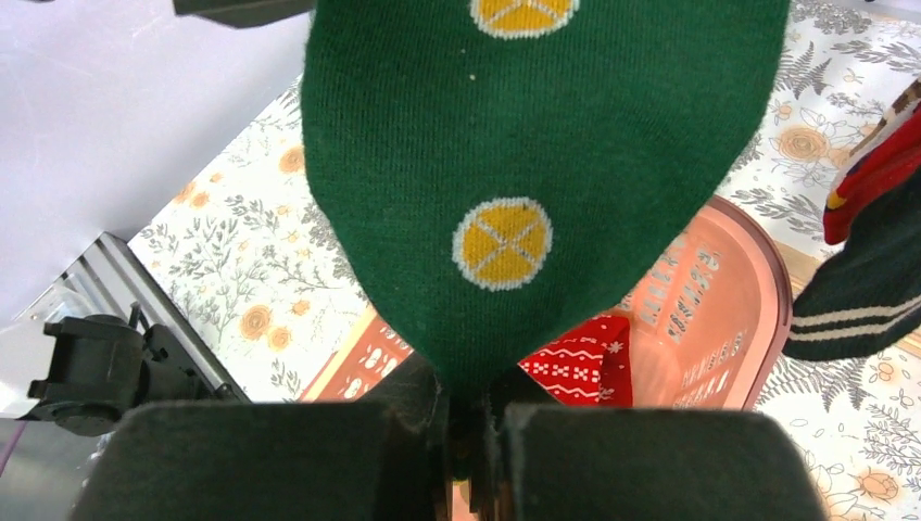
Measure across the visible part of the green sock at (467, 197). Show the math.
Real size ≈ 7.1 cm
Opposite edges: (315, 197), (709, 197)
Size in pixels = 709 − 315 = 394 px
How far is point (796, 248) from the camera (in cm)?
39.6
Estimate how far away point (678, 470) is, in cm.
3.1
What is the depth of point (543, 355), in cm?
37.2
